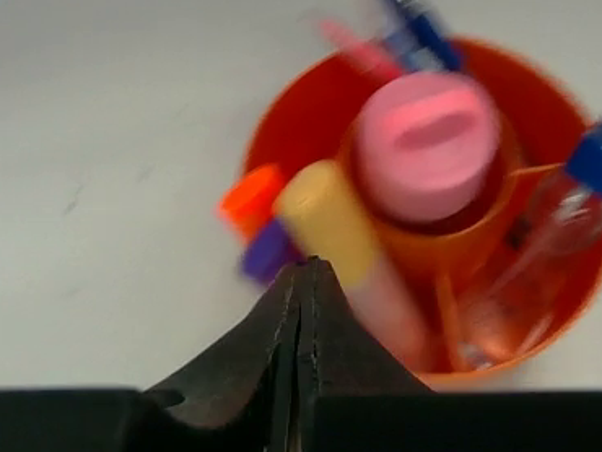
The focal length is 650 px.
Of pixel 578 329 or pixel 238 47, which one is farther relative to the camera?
pixel 238 47

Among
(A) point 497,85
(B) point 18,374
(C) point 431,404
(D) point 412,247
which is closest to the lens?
(C) point 431,404

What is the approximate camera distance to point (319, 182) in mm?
208

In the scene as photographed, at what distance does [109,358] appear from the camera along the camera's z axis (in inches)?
13.33

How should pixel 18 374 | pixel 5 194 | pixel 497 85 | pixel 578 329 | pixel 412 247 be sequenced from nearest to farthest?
pixel 412 247
pixel 497 85
pixel 578 329
pixel 18 374
pixel 5 194

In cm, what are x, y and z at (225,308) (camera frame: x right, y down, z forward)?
(-3.9, 4.3, 34.2)

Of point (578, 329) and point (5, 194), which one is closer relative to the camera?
point (578, 329)

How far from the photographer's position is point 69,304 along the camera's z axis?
0.35m

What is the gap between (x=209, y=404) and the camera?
7.3 cm

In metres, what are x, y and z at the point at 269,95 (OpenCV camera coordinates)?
(-0.019, -0.080, 0.389)

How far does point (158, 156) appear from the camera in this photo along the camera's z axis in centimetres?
38.1

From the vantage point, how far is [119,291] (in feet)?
1.15

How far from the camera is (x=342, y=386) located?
8.0 cm

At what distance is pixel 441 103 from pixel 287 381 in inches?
5.15

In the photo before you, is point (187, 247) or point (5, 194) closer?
point (187, 247)

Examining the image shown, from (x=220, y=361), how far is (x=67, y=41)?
0.39 m

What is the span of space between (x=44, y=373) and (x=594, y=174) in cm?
27.9

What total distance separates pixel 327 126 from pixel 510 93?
83 mm

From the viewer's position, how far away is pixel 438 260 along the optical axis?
232 millimetres

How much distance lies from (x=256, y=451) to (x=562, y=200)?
20.4 cm

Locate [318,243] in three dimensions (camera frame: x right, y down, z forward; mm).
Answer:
(6, 5, 213)

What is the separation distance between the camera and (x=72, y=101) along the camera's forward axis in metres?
0.40

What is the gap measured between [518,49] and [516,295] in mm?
190
